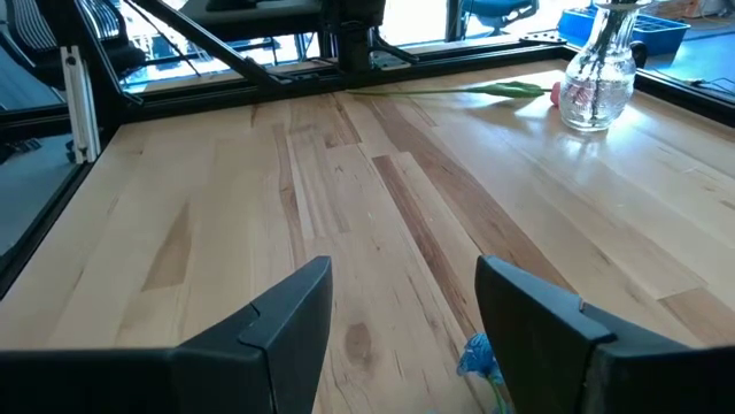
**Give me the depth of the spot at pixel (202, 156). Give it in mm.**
438 millimetres

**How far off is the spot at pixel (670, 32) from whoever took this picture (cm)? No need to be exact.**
312 centimetres

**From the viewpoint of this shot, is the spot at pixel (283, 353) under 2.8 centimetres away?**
no

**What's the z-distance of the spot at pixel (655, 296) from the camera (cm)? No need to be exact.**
25 centimetres

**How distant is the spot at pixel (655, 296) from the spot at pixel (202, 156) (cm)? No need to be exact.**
45 centimetres

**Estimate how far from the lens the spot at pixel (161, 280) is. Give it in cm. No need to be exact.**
28 centimetres

